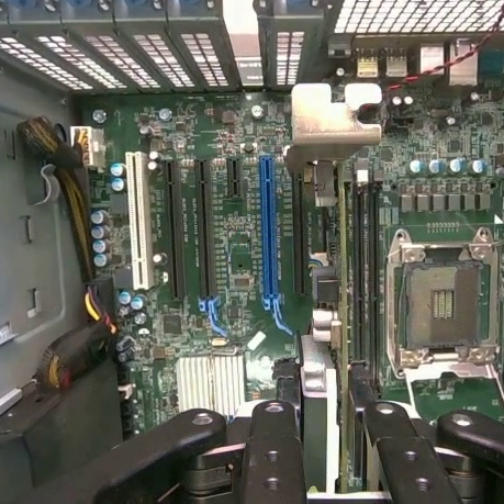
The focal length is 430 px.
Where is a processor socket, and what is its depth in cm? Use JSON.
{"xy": [438, 302], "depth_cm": 29.0}
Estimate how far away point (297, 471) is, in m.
0.078
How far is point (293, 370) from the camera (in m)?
0.143
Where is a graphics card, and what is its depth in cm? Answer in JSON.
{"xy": [322, 368], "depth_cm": 13.9}
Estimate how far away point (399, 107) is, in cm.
27.5
